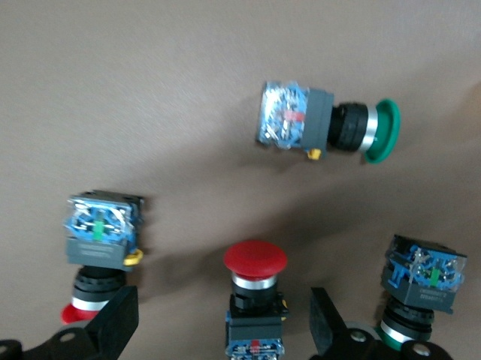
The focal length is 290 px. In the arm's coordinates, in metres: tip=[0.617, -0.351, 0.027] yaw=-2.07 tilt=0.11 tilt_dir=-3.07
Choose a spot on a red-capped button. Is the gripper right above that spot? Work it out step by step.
Red-capped button: at (254, 259)
Where the gripper would land: (224, 264)
Error right in the picture ≈ 0.018 m
Error up in the picture ≈ 0.015 m
Picture right, in the arm's axes = (cos(yaw), sin(yaw)) = (cos(-2.07), sin(-2.07)) = (-0.479, -0.878)
Picture up, in the arm's axes = (-sin(yaw), cos(yaw)) = (0.878, -0.479)
Move = error right · picture right + error up · picture up = 0.018 · (-0.479, -0.878) + 0.015 · (0.878, -0.479) = (0.005, -0.023) m
Target = tip + move = (0.617, -0.351) + (0.005, -0.023) = (0.622, -0.374) m
Distance to move = √(0.005² + (-0.023)²) = 0.024 m
Lined up (within 0.02 m)? 0.024 ≥ 0.02, so no
